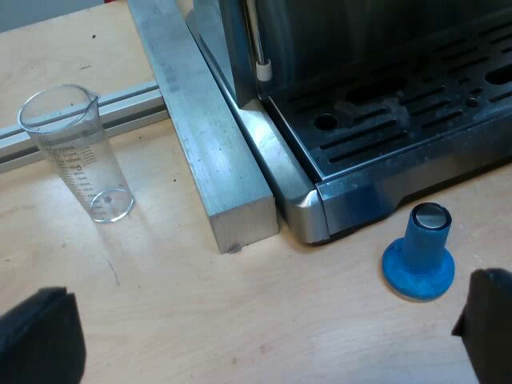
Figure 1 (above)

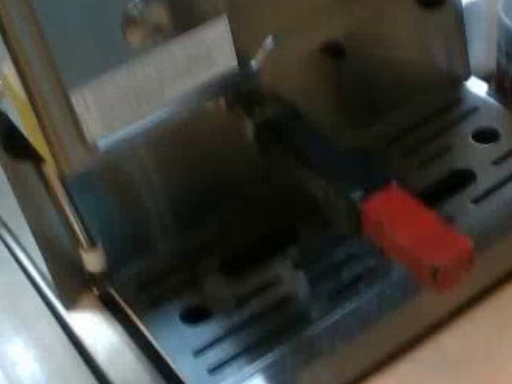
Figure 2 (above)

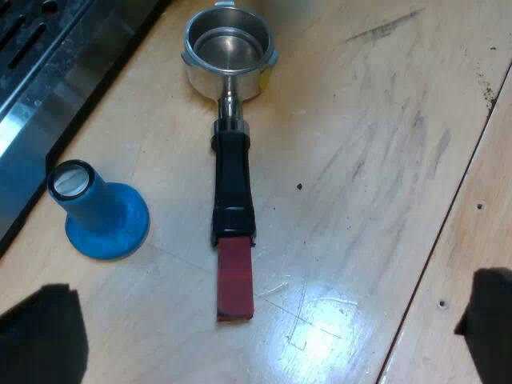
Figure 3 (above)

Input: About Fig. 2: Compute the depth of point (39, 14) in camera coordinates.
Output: 13.0 inches
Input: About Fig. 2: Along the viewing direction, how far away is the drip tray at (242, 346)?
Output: 20.2 inches
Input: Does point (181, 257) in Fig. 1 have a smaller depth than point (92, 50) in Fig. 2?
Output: no
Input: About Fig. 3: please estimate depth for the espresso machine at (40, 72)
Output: 11.7 inches
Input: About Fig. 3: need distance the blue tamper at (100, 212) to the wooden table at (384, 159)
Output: 7.3 inches
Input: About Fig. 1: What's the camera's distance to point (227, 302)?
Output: 14.7 inches
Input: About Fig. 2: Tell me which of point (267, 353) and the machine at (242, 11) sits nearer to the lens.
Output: the machine at (242, 11)
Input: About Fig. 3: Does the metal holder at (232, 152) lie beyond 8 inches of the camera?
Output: yes
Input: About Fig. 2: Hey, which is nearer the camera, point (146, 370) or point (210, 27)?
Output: point (210, 27)
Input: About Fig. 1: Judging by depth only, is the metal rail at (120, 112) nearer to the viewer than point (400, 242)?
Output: no
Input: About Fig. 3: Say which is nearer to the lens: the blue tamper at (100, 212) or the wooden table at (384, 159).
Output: the blue tamper
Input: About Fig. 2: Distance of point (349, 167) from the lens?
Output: 15.6 inches
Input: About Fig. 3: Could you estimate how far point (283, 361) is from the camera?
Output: 11.3 inches
